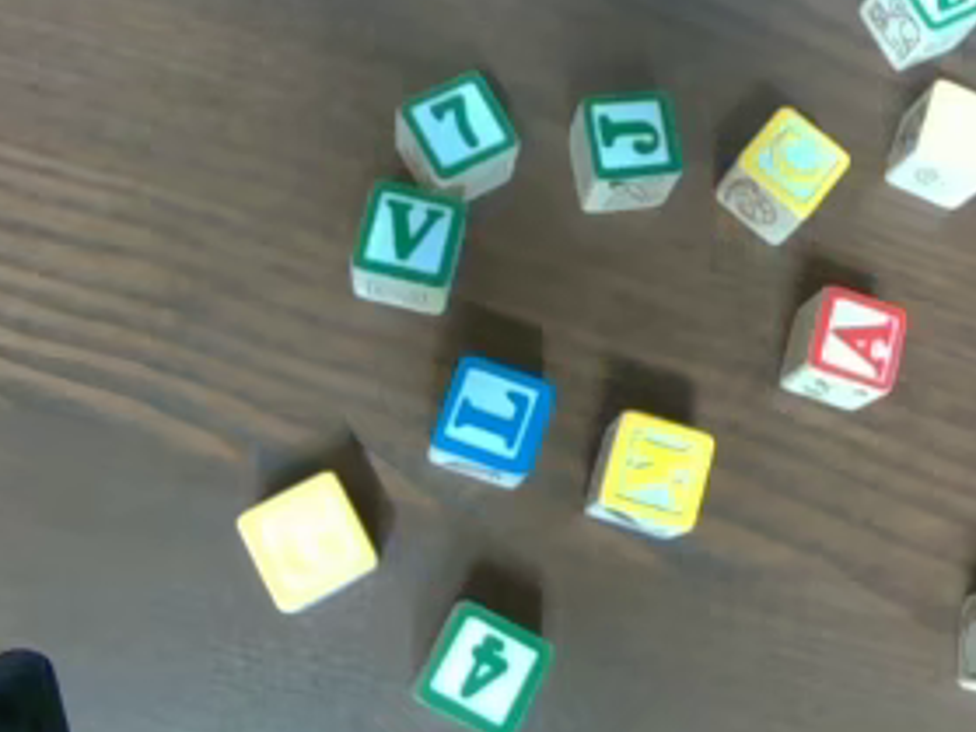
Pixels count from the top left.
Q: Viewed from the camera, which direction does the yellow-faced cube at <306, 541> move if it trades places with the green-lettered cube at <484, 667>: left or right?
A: Right.
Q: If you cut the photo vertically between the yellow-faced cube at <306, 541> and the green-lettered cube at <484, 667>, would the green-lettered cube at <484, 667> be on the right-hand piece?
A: Yes.
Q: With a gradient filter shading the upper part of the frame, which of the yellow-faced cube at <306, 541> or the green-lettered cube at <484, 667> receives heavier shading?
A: The yellow-faced cube.
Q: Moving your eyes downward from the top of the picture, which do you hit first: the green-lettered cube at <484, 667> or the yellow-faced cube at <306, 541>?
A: The yellow-faced cube.
